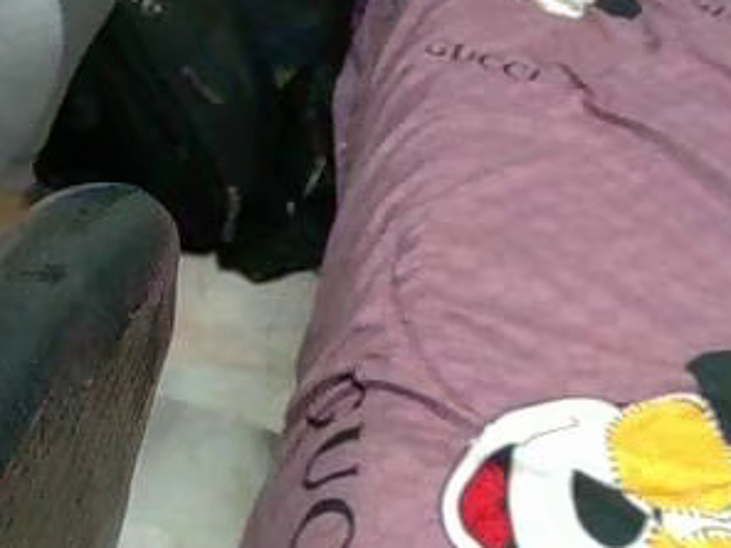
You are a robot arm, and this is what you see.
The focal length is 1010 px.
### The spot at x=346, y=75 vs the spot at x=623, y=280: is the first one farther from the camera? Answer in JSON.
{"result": true}

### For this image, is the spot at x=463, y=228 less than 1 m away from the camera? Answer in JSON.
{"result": true}

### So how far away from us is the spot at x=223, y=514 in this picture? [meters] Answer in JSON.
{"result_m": 0.987}

